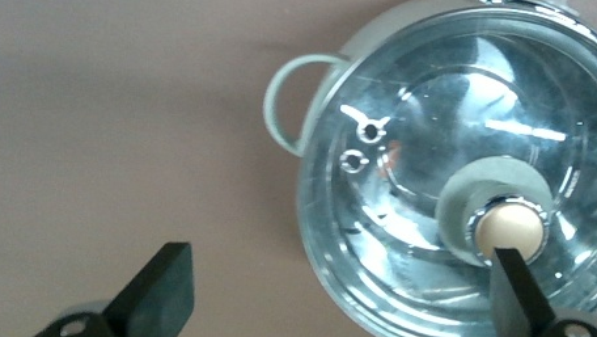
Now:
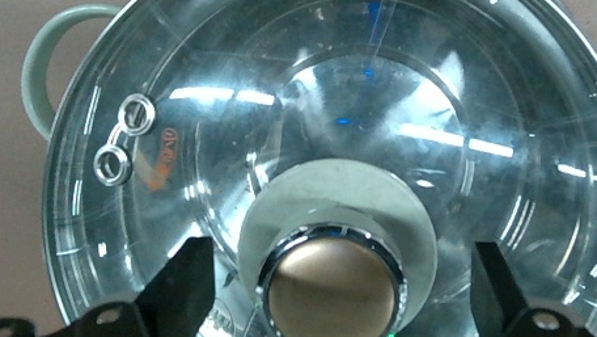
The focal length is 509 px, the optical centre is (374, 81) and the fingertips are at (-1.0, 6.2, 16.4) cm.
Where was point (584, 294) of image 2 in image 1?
out of view
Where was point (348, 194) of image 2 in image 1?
[506, 176]
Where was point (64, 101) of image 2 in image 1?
[316, 125]
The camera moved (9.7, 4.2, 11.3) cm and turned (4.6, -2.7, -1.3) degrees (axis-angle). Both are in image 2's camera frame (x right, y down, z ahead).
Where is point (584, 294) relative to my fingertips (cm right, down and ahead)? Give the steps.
In image 1: out of view, so can't triangulate
Depth by eye ≈ 21.7 cm
Right of the camera = (x − centre x) × depth / focal length = (584 − 374) × 21.7 / 509 = 9.0 cm
Down from the camera = (y − centre y) × depth / focal length = (294 − 81) × 21.7 / 509 = 9.1 cm
Offset = (right, down, depth) − fingertips = (9.0, 9.1, 21.7) − (-1.0, 6.2, 16.4) = (10.0, 2.9, 5.3) cm
Between the fingers? no
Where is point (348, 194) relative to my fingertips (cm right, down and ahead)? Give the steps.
In image 1: (506, 176)
Lens distortion: small
Without the rotation = (506, 176) rotated by (-4.6, 2.7, 1.3) degrees = (532, 224)
Disparity in x = 532 − 348 = 184 px
Pixels from centre = 532 − 374 = 158 px
Depth = (focal length × move right − pixels from centre × move ahead) / disparity = (509 × 9.7 − 158 × 11.3) / 184 = (4937.3 − 1785.4) / 184 = 3151.9 / 184 = 17.1 cm
Right of the camera = (x − centre x) × depth / focal length = (348 − 374) × 17.1 / 509 = -0.9 cm
Down from the camera = (y − centre y) × depth / focal length = (194 − 81) × 17.1 / 509 = 3.8 cm
Offset = (right, down, depth) − fingertips = (-0.9, 3.8, 17.1) − (-1.0, 6.2, 16.4) = (0.1, -2.4, 0.7) cm
Between the fingers? no
